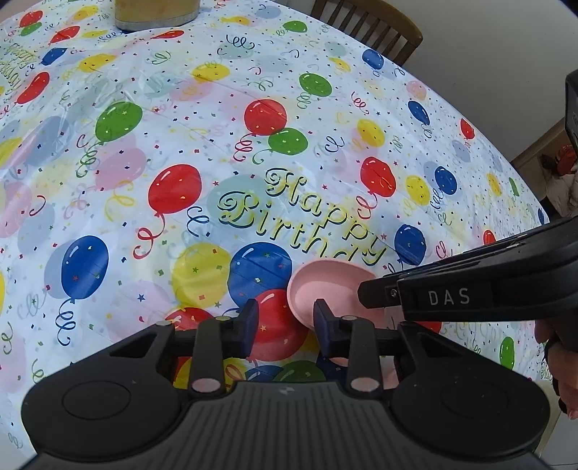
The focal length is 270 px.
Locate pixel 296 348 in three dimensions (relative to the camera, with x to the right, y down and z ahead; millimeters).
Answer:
(7, 72, 171)

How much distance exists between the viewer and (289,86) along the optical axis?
0.275 m

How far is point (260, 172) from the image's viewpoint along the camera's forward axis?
0.707 ft

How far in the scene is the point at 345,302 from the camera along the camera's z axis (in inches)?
7.21

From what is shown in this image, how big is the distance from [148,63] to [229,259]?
23.6 cm

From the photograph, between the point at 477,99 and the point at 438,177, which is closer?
the point at 438,177

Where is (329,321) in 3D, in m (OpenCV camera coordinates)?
(0.018, 0.033, 0.108)

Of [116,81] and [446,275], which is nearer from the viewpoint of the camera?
[446,275]

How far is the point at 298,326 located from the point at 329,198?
0.359ft

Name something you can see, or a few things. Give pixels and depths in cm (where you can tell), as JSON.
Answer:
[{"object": "bench", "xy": [180, 144], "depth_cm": 20.4}, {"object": "wooden chair", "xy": [368, 25], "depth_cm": 77.6}, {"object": "tan tub", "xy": [155, 14]}]

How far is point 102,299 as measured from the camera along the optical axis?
145 millimetres

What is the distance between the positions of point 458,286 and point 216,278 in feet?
0.468

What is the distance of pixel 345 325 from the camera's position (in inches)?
4.01

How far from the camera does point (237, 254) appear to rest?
0.184 metres

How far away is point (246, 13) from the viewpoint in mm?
336

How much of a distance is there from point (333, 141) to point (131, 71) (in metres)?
0.227

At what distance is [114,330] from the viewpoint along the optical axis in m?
0.141

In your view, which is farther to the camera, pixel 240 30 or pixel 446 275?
pixel 240 30
